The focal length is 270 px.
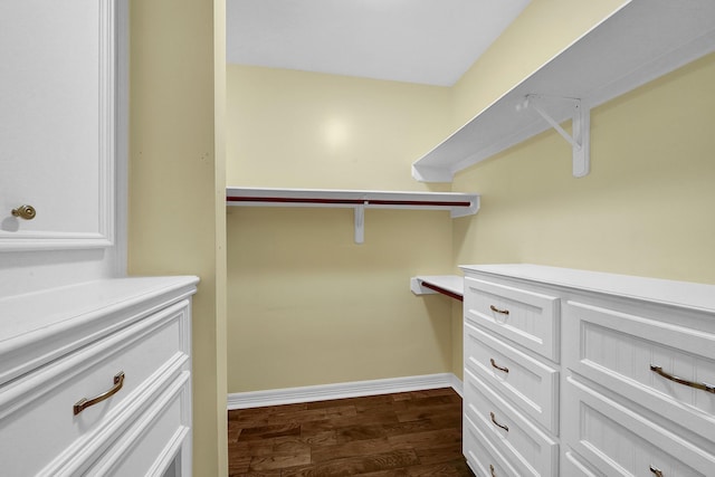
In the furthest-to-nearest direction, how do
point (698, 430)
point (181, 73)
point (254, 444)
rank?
point (254, 444) > point (181, 73) > point (698, 430)

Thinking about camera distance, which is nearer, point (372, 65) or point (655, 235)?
point (655, 235)

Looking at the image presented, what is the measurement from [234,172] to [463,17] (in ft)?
5.35

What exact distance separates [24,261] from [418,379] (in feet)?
6.94

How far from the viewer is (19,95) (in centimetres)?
52

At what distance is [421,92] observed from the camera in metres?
2.07

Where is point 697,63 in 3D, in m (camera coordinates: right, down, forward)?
(0.97, -0.50, 0.77)

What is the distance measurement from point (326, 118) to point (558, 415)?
1.97m

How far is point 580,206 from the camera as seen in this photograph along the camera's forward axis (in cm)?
111

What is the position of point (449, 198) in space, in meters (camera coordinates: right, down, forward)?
(0.59, -0.26, 1.75)

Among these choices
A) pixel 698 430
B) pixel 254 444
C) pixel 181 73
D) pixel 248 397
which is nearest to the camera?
pixel 698 430

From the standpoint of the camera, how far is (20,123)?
0.52 metres

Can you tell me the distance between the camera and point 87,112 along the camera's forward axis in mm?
685

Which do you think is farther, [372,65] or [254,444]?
[372,65]

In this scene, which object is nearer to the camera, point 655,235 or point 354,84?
point 655,235

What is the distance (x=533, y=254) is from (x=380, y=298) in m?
1.03

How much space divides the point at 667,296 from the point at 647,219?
1.42 feet

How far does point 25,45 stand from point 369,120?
1715mm

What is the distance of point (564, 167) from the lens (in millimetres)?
1185

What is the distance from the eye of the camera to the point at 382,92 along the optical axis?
2.01 metres

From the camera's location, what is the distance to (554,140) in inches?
48.5

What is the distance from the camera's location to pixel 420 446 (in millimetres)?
1463

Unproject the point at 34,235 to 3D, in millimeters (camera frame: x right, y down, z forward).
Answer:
(-648, -7, 545)
